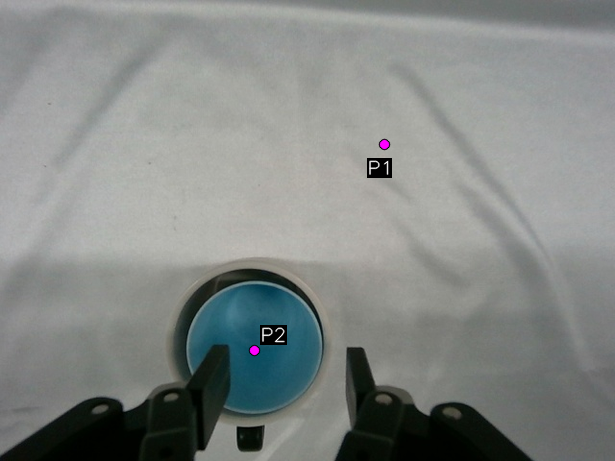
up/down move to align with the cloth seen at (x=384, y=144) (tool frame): Up: 12.3 cm
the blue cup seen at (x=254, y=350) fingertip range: 8.2 cm
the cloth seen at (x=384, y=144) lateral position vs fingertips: Right: 7.0 cm
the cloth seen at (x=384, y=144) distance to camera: 30.0 cm
